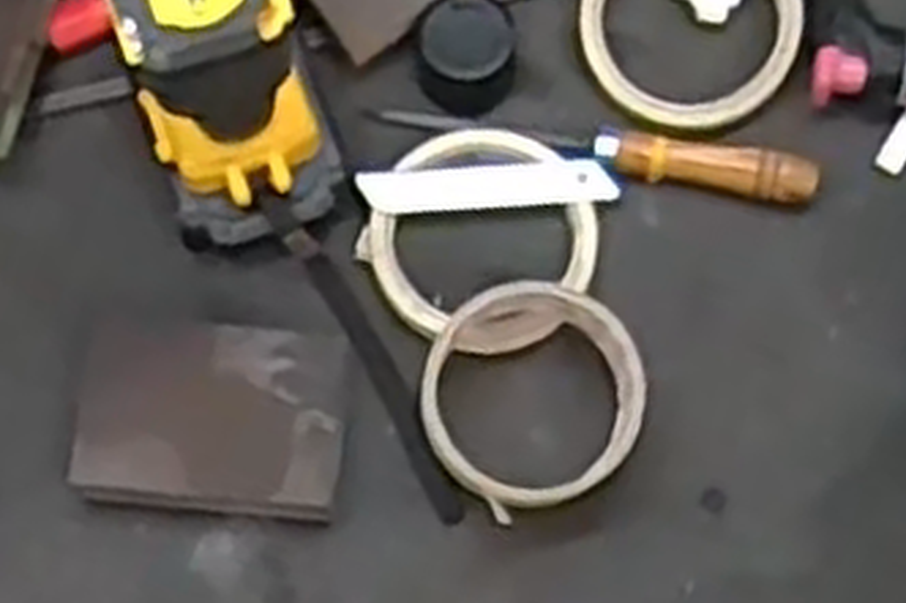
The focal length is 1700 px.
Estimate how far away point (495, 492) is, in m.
0.648
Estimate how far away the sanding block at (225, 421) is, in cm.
67.0
